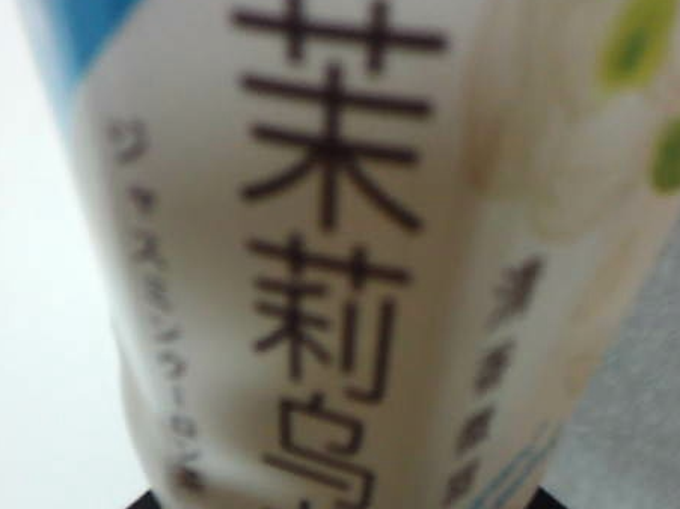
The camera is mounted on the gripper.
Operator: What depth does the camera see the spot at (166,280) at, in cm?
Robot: 5.6 cm
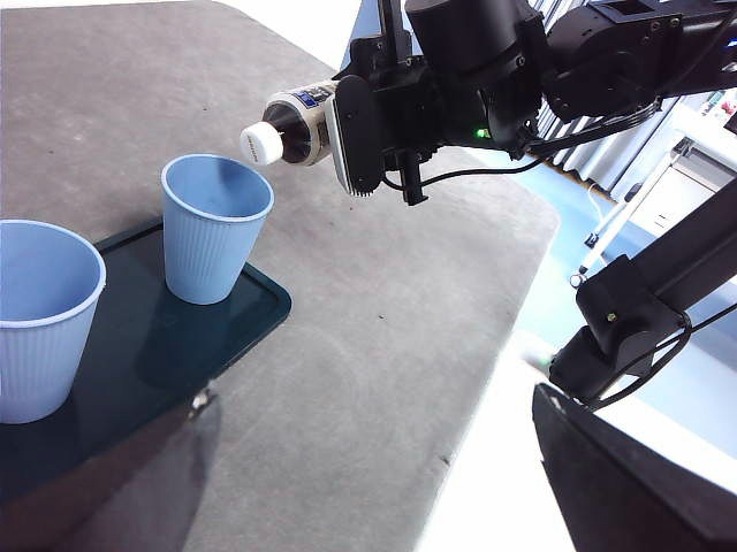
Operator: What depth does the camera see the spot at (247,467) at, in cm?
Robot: 37.9 cm
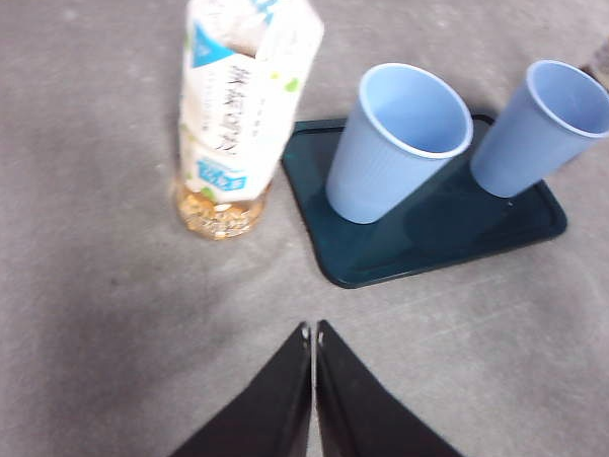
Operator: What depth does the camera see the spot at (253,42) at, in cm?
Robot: 20.9 cm
